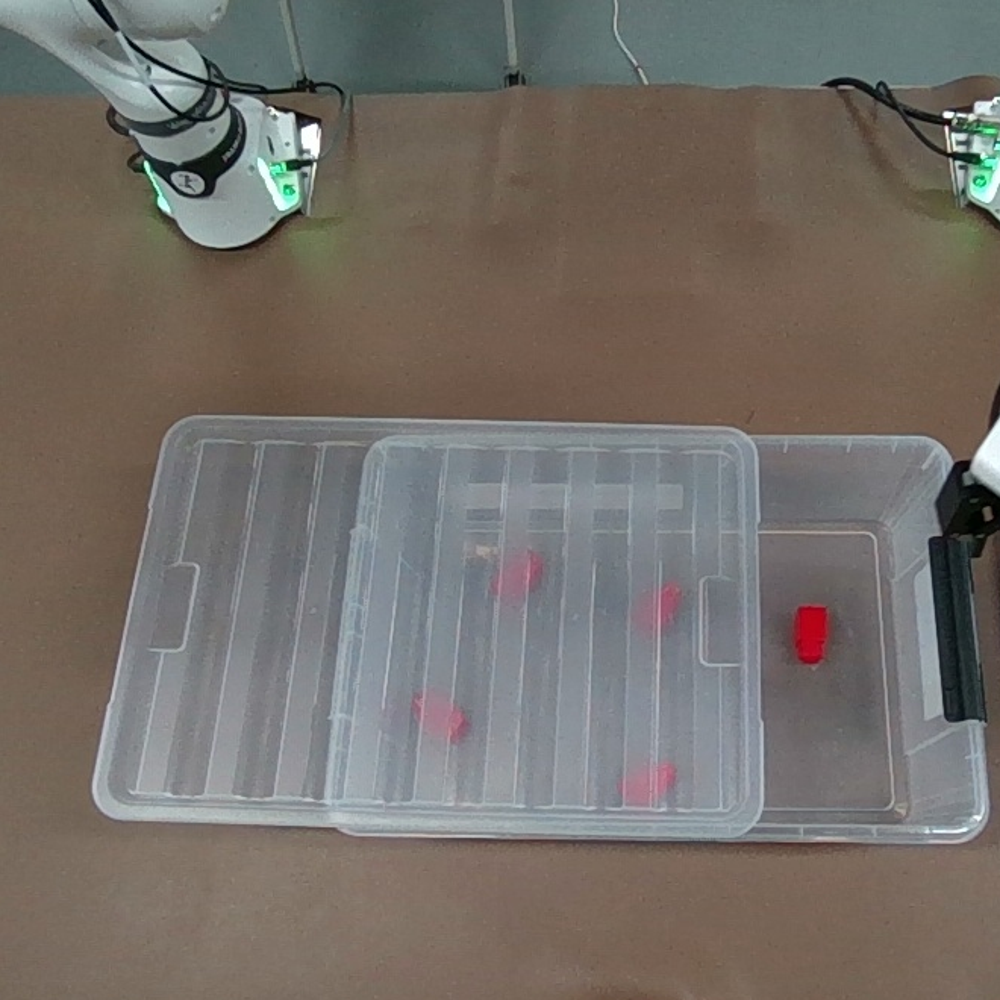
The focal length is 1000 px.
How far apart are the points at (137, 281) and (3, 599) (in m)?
0.436
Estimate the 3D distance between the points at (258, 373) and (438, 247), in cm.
28.1
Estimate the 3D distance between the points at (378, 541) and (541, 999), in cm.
47.5
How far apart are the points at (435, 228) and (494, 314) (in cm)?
16.2
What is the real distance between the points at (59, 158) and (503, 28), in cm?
148.6
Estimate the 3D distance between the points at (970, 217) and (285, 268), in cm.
89.2
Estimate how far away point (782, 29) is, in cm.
252.1
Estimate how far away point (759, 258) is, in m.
1.286
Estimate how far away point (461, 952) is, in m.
0.996
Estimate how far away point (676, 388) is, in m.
1.220
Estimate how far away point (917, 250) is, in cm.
128.7
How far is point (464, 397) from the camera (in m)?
1.222
